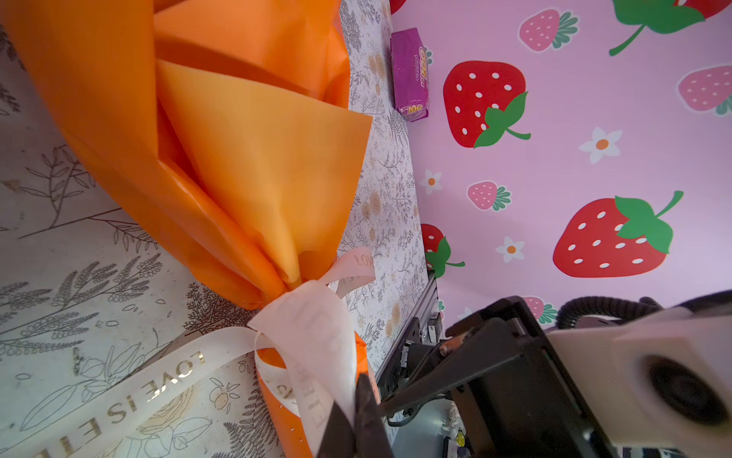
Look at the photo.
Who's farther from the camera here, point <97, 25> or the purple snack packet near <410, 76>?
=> Of point <97, 25> and the purple snack packet near <410, 76>, the camera is farther from the purple snack packet near <410, 76>.
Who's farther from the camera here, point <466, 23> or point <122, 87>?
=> Of point <466, 23> and point <122, 87>, the camera is farther from point <466, 23>.
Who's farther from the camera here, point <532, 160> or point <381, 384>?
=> Of point <532, 160> and point <381, 384>, the camera is farther from point <532, 160>.
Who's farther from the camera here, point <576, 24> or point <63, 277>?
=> Of point <576, 24> and point <63, 277>, the camera is farther from point <576, 24>.
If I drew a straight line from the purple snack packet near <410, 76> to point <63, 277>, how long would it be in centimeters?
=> Measured point to point, the purple snack packet near <410, 76> and point <63, 277> are 56.7 cm apart.
